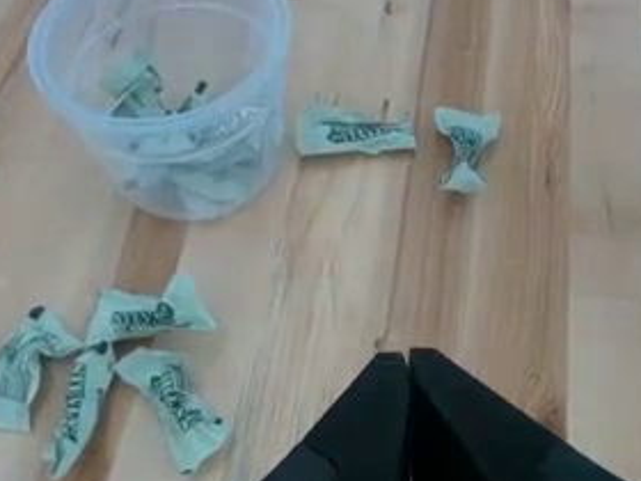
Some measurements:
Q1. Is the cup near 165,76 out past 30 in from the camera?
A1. No.

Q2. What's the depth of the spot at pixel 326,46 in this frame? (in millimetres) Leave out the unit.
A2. 409

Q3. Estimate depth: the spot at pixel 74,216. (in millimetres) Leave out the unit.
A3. 357

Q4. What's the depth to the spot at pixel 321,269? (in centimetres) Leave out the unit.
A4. 33.2

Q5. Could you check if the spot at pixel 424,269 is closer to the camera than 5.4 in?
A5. No.

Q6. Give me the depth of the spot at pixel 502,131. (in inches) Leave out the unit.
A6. 14.5

